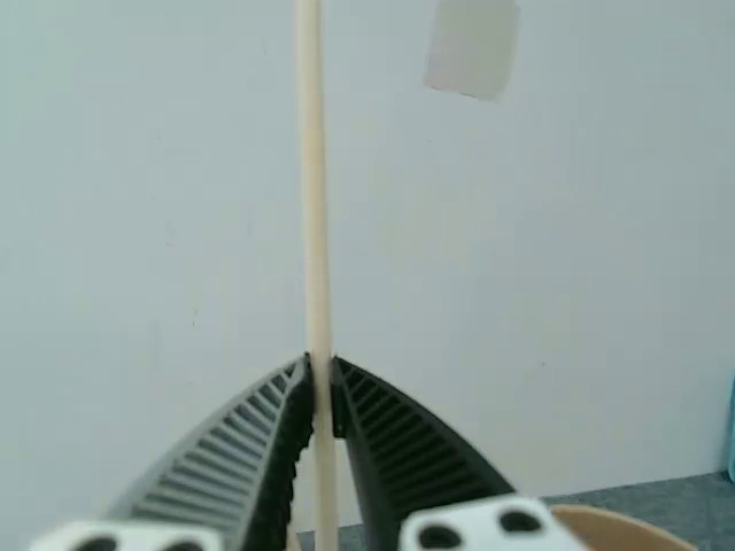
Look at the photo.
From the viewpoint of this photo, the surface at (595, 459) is 43.5 cm away.
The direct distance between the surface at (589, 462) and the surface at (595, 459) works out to 0.5 cm.
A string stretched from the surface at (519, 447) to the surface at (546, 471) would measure 3.2 cm.
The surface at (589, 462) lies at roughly 43.4 cm from the camera.
